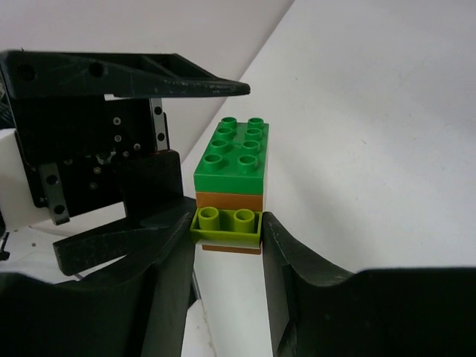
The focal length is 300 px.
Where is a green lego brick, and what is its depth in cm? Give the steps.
Location: (232, 165)
Opposite edges: (205, 152), (265, 157)
Apparent span = √((265 - 205)² + (157 - 152)²) = 60 px
True span ≈ 3.0 cm
Depth = focal length · true span / apparent span = 300 · 3.0 / 60 = 15.0 cm
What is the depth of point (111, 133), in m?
0.19
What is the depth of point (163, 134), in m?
0.23
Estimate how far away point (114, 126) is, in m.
0.21
